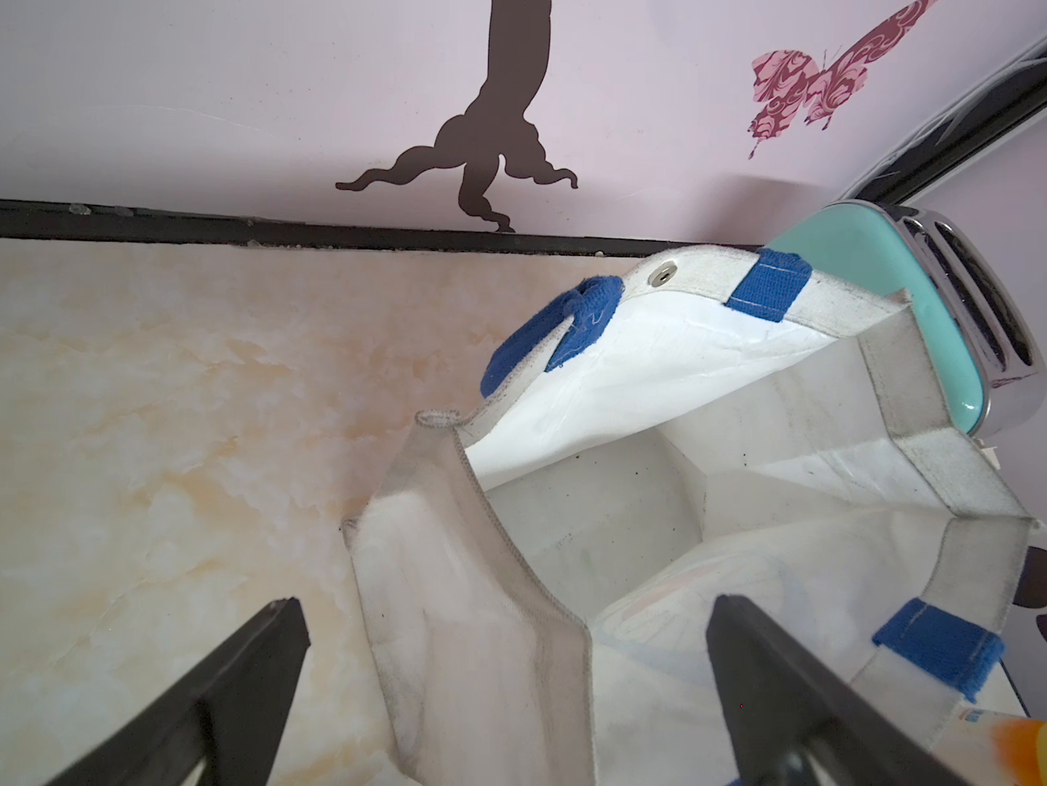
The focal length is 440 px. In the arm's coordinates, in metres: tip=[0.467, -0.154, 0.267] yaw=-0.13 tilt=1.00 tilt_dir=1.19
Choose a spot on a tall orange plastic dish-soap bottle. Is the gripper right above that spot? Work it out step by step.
Tall orange plastic dish-soap bottle: at (998, 748)
Where the gripper would land: (375, 623)
Offset right in the image: about 0.333 m
Offset up in the image: about -0.061 m
Image right, in the arm's axes = (cos(yaw), sin(yaw)) = (cos(-0.13), sin(-0.13)) = (0.992, -0.130)
Image up, in the arm's axes = (-sin(yaw), cos(yaw)) = (0.130, 0.992)
Move = offset right * image right + offset up * image up = 0.333 * (0.992, -0.130) + (-0.061) * (0.130, 0.992) = (0.322, -0.104) m
Target = tip + move = (0.467, -0.154) + (0.322, -0.104) = (0.789, -0.258) m
Length of the move = sqrt(0.322^2 + (-0.104)^2) = 0.338 m
Lined up (within 0.02 m)? 0.338 >= 0.02, so no
